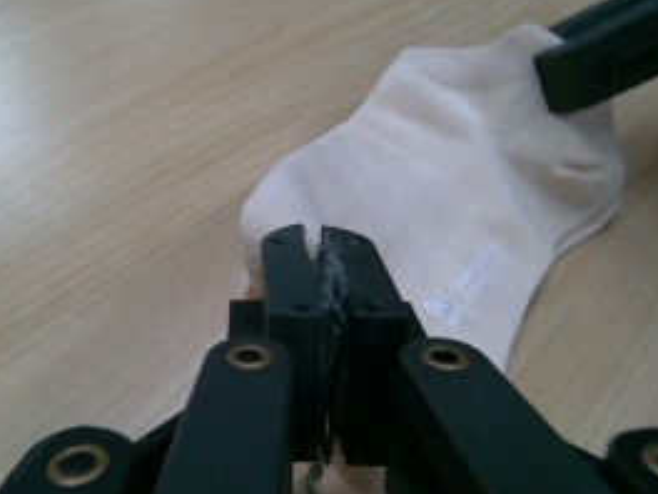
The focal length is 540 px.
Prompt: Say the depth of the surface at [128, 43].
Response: about 24.1 centimeters

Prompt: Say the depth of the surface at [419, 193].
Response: about 19.4 centimeters

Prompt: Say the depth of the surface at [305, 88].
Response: about 24.4 centimeters

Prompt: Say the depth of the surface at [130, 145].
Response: about 19.9 centimeters

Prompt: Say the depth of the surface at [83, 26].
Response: about 24.2 centimeters

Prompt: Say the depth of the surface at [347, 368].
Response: about 8.3 centimeters

